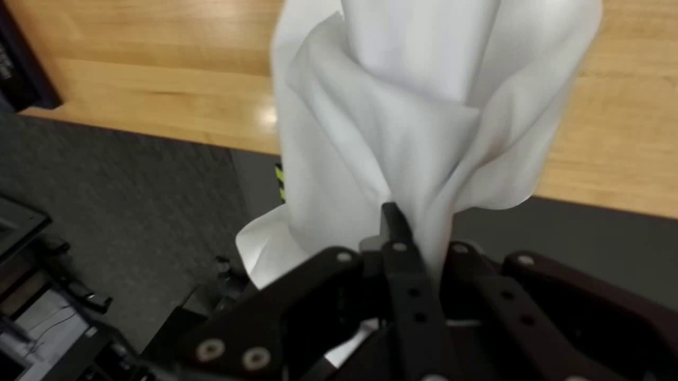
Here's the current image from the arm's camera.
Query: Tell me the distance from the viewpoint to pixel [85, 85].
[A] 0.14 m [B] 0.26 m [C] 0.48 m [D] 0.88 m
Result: C
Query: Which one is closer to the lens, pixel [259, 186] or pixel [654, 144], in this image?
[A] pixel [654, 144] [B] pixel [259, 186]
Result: A
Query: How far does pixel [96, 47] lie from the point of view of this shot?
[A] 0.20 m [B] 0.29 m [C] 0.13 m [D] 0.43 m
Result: D
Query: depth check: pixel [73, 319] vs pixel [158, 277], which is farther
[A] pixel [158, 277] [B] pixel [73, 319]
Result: B
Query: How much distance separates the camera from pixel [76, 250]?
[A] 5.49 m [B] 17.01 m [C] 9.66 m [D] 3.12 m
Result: D
